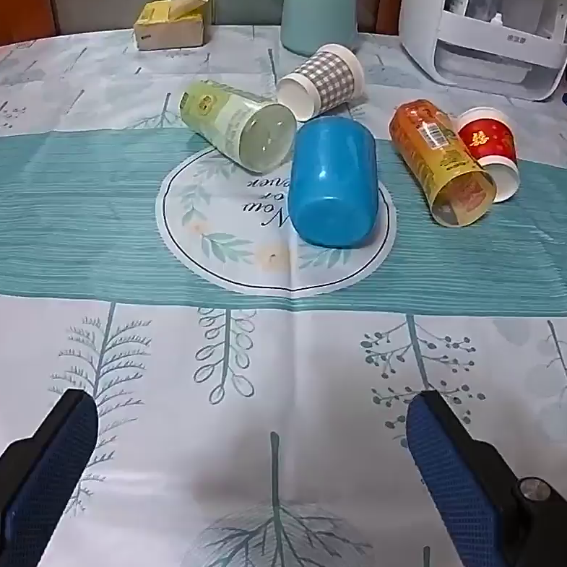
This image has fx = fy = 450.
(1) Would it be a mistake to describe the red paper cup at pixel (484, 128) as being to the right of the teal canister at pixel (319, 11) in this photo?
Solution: no
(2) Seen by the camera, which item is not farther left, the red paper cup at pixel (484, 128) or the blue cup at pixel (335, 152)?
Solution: the red paper cup
